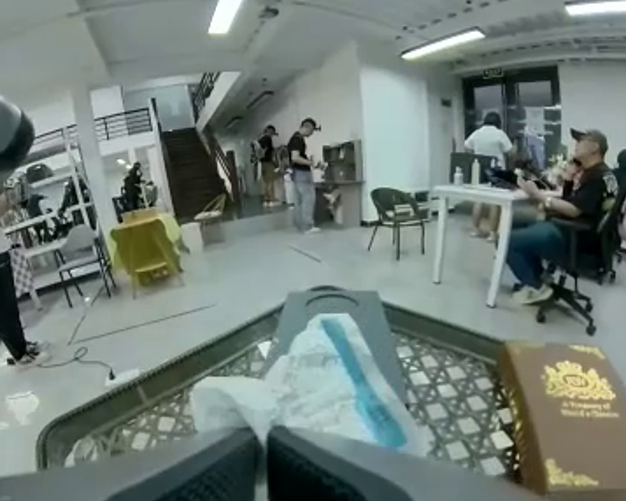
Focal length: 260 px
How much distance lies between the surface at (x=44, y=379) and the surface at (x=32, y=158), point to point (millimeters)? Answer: ~3228 millimeters
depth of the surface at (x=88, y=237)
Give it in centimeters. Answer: Roughly 223.9 centimeters.
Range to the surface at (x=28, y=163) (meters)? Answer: About 2.370 meters.
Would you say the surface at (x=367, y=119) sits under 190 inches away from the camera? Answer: yes
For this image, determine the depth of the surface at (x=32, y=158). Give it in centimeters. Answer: Estimated at 232.0 centimeters.
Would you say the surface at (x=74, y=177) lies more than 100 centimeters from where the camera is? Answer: yes
